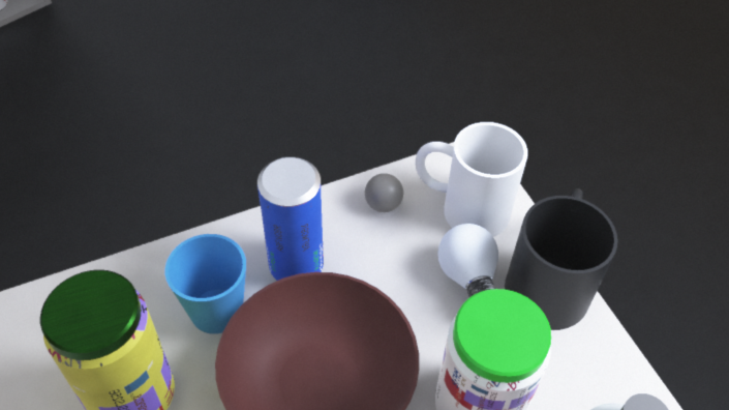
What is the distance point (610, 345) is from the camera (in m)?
0.727

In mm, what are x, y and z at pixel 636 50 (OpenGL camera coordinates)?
(657, 373, -1891)

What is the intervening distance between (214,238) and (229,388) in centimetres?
13.1

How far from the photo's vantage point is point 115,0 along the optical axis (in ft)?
6.433

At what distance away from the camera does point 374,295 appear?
0.705 metres

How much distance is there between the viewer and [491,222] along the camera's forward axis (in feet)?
2.538

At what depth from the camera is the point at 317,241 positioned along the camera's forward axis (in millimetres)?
718

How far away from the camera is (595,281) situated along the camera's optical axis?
26.64 inches

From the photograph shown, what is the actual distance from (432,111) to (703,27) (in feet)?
2.489

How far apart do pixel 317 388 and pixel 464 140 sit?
0.270 meters

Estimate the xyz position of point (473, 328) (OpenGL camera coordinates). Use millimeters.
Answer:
(80, -91, -584)

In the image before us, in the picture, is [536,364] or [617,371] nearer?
[536,364]

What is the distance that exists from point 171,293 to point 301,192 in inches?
7.31

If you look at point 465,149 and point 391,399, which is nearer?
point 391,399

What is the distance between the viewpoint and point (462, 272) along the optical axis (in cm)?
72.5

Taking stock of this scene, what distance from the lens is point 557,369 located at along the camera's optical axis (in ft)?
2.333

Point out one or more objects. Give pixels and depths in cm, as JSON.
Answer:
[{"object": "cup", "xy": [207, 277], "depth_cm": 73.7}, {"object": "mug", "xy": [567, 246], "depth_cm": 75.8}, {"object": "bulb", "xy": [469, 257], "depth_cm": 72.2}]

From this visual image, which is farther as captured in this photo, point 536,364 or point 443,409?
point 443,409
